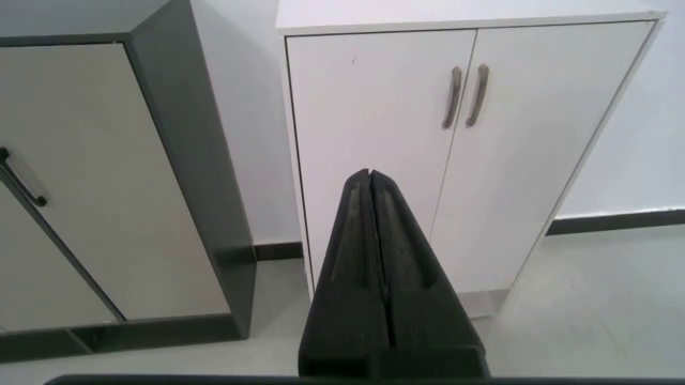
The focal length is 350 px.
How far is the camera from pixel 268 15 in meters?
0.649

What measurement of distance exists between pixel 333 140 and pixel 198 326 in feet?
2.011

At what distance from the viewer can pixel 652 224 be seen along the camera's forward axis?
114.1 cm

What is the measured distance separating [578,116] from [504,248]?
0.307 metres

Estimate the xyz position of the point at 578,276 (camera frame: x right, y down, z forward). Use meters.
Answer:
(0.679, 0.224, 1.008)

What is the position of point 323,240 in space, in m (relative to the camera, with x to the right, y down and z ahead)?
(-0.029, 0.078, 0.660)

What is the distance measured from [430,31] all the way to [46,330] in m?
0.983

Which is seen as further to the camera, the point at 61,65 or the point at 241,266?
the point at 241,266

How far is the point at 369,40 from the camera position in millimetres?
432

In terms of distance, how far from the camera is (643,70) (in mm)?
809

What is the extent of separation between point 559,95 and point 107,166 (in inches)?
25.92

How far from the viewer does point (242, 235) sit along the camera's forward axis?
920 millimetres

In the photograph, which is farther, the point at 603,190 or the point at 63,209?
the point at 603,190

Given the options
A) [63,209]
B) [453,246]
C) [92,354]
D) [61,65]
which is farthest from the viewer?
[92,354]

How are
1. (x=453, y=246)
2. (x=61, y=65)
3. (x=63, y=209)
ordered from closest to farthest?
(x=61, y=65)
(x=63, y=209)
(x=453, y=246)

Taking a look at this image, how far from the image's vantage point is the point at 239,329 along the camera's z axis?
86.3cm

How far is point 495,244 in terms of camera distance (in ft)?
2.375

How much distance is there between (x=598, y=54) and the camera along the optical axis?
1.539ft

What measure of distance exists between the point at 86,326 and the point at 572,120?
3.412ft

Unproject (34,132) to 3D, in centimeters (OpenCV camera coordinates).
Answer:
(-40.5, -8.7, 47.6)

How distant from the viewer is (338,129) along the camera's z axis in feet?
1.683

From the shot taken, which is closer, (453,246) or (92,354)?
(453,246)

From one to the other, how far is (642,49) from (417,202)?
365 millimetres
